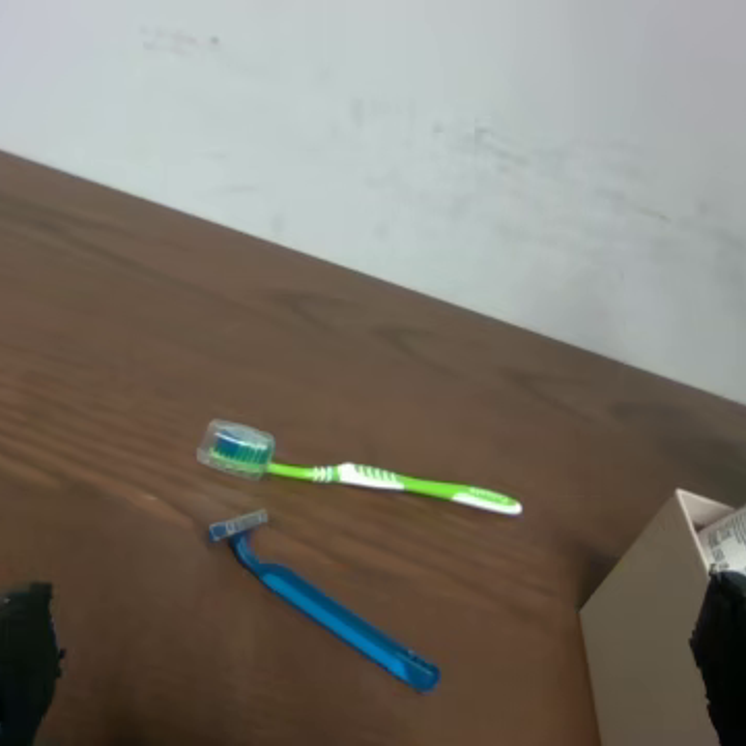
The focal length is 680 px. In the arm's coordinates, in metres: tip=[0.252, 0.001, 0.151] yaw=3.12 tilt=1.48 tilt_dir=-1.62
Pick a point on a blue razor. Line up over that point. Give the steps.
Blue razor: pixel (392, 655)
Spot straight below the gripper: below the image
Gap right in the image ~ 0.071 m
Gap up in the image ~ 0.115 m
Image right, in the arm's axes = (cos(yaw), sin(yaw)) = (cos(3.12), sin(3.12)) = (-1.000, 0.022)
Image up, in the arm's axes = (-sin(yaw), cos(yaw)) = (-0.022, -1.000)
Move = gap right * image right + gap up * image up = 0.071 * (-1.000, 0.022) + 0.115 * (-0.022, -1.000) = (-0.074, -0.113) m
Target = tip + move = (0.252, 0.001) + (-0.074, -0.113) = (0.178, -0.112) m
Distance to move = sqrt((-0.074)**2 + (-0.113)**2) = 0.135 m
Already lined up (within 0.02 m)? 0.135 >= 0.02, so no
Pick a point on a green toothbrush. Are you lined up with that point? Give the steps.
Green toothbrush: pixel (237, 448)
Spot straight below the gripper: below the image
Gap right in the image ~ -0.014 m
Gap up in the image ~ 0.208 m
Image right, in the arm's axes = (cos(yaw), sin(yaw)) = (cos(3.12), sin(3.12)) = (-1.000, 0.022)
Image up, in the arm's axes = (-sin(yaw), cos(yaw)) = (-0.022, -1.000)
Move = gap right * image right + gap up * image up = -0.014 * (-1.000, 0.022) + 0.208 * (-0.022, -1.000) = (0.009, -0.208) m
Target = tip + move = (0.252, 0.001) + (0.009, -0.208) = (0.261, -0.207) m
Distance to move = sqrt(0.009**2 + (-0.208)**2) = 0.208 m
Lined up (within 0.02 m)? 0.208 >= 0.02, so no
